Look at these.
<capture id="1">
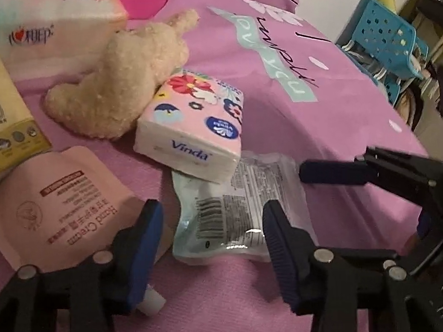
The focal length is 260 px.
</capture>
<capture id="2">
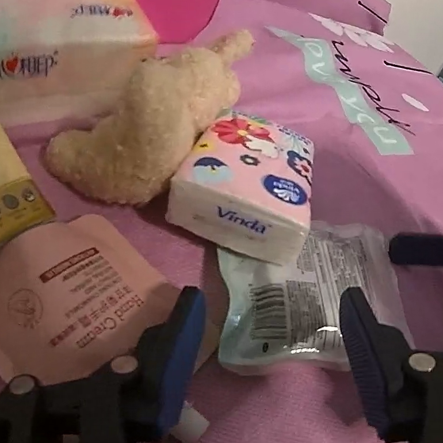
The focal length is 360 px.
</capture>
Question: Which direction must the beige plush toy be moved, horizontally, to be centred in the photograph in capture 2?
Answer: Right.

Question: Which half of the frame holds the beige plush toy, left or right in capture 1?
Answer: Left.

